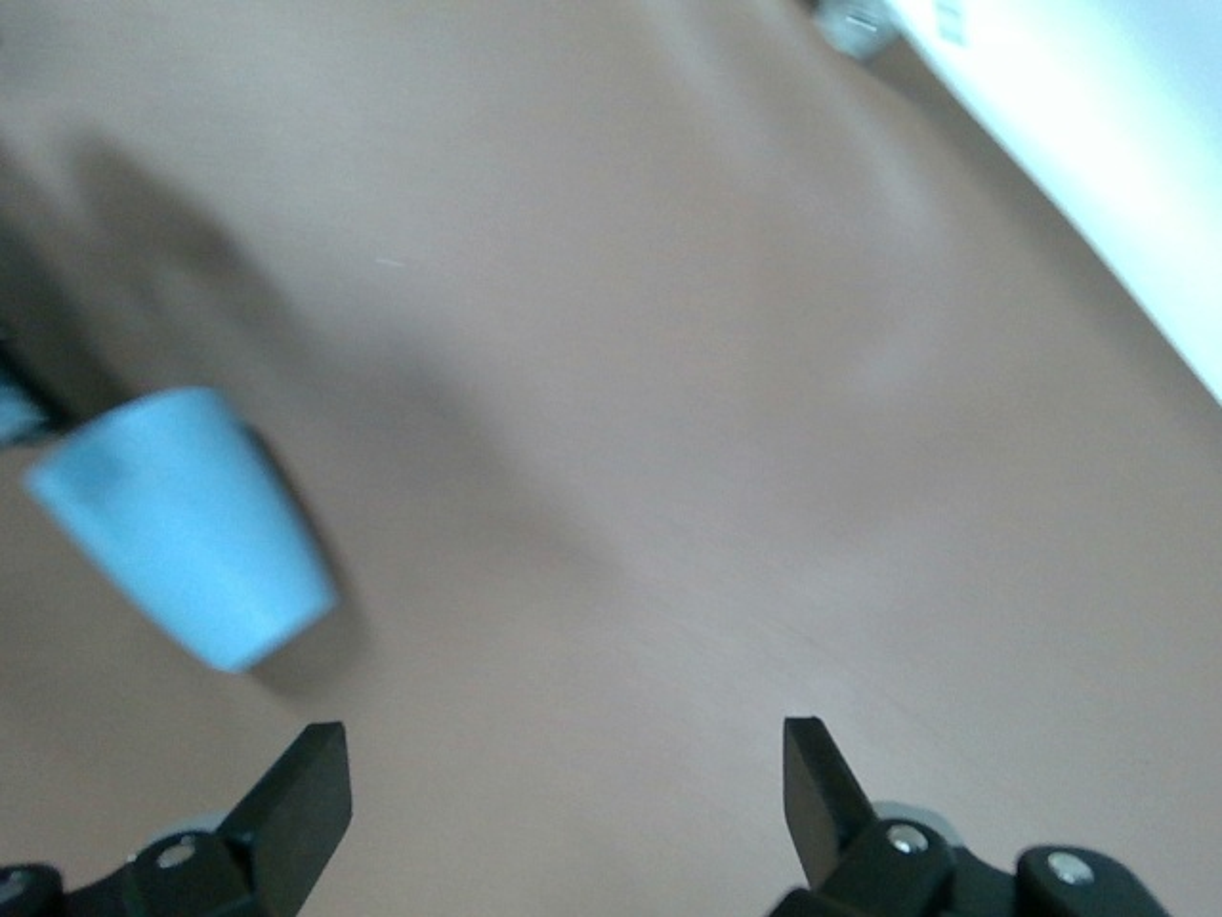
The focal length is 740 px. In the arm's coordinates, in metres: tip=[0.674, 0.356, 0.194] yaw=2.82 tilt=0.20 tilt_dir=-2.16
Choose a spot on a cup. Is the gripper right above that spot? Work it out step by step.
Cup: pixel (182, 526)
Where the gripper would land: (568, 620)
Offset right in the image ~ -0.152 m
Offset up in the image ~ 0.046 m
Image right, in the arm's axes = (cos(yaw), sin(yaw)) = (cos(2.82), sin(2.82)) = (-0.949, 0.316)
Image up, in the arm's axes = (-sin(yaw), cos(yaw)) = (-0.316, -0.949)
Move = offset right * image right + offset up * image up = -0.152 * (-0.949, 0.316) + 0.046 * (-0.316, -0.949) = (0.130, -0.092) m
Goal = tip + move = (0.674, 0.356) + (0.130, -0.092) = (0.804, 0.264) m
Length of the move = sqrt(0.130**2 + (-0.092)**2) = 0.159 m
Lined up (within 0.02 m)? 0.159 >= 0.02, so no
